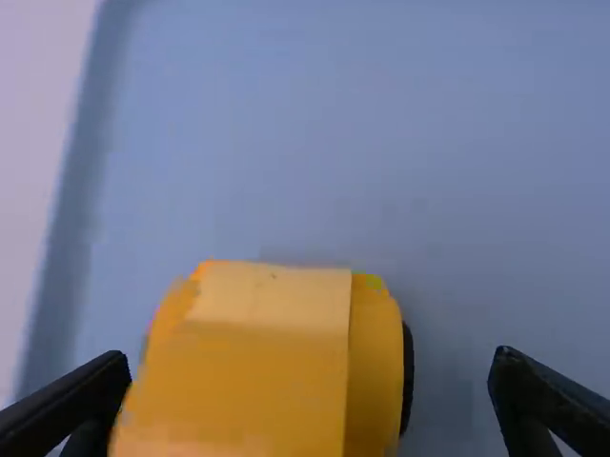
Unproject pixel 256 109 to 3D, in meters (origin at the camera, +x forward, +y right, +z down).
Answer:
(0.134, -0.018, -0.044)

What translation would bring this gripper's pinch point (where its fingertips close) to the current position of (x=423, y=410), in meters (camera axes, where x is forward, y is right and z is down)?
(0.009, 0.032, 0.015)

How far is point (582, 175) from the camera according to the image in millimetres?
116

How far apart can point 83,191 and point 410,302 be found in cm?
11.9

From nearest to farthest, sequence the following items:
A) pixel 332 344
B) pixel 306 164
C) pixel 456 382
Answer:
1. pixel 332 344
2. pixel 456 382
3. pixel 306 164

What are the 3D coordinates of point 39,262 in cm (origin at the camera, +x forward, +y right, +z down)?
(13.0, -9.3, 1.0)

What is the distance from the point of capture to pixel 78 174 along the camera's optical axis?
135 mm

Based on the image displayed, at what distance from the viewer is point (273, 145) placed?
129 millimetres

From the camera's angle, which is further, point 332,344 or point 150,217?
point 150,217

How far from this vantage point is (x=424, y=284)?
11.2cm

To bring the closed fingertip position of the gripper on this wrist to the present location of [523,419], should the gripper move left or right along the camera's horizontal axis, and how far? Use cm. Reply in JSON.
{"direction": "right", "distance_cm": 4.7}

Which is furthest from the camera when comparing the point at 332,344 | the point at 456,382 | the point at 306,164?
the point at 306,164

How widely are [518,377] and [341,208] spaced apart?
66mm

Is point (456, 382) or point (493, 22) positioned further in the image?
point (493, 22)

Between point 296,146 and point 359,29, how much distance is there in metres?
0.053

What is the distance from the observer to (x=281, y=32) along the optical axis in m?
0.142

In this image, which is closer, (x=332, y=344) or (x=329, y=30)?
(x=332, y=344)

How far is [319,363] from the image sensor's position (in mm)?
67

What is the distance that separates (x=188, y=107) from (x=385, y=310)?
10.3 cm

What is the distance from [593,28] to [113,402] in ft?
0.621

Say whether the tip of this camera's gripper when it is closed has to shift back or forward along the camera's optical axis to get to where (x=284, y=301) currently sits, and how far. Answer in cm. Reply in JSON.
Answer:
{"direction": "back", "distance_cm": 1.7}

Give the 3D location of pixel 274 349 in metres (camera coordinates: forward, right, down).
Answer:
(0.068, -0.006, 0.021)

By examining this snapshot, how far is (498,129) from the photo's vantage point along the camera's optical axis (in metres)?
0.123

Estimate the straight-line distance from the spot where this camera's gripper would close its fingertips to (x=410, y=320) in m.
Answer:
0.035

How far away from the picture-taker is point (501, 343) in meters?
0.106

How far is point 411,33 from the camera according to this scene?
136 mm

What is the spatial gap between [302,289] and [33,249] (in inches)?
4.28
